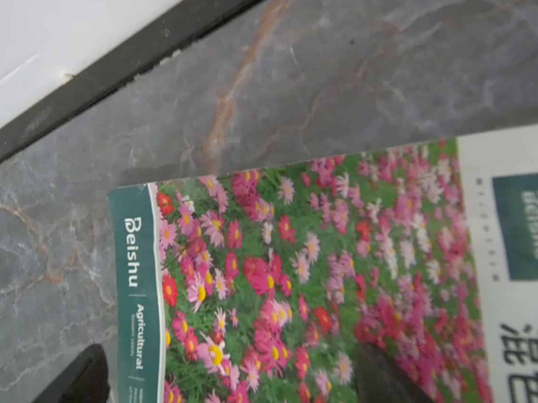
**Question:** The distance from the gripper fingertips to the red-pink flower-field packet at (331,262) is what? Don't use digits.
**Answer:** Four centimetres.

